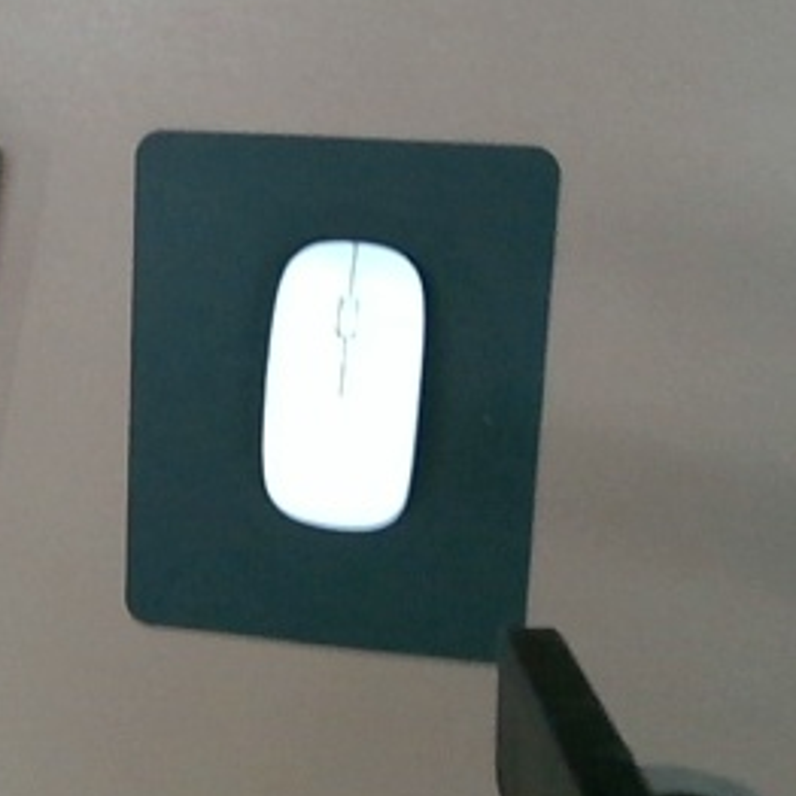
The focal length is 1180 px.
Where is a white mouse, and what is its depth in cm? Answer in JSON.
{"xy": [347, 323], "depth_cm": 44.0}
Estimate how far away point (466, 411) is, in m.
0.459
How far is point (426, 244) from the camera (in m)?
0.454
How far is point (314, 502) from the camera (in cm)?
45.3
